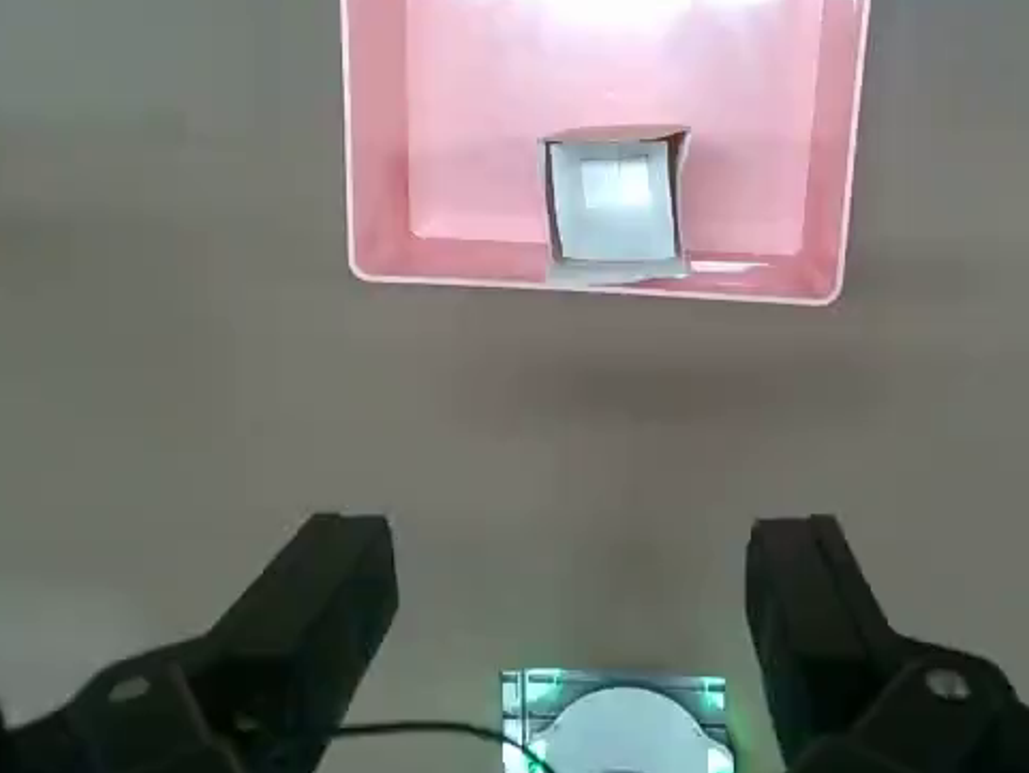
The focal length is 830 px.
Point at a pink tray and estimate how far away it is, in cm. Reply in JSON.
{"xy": [505, 20], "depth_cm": 59.9}
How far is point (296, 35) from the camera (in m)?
0.609
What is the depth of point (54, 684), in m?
0.756
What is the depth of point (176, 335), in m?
0.669
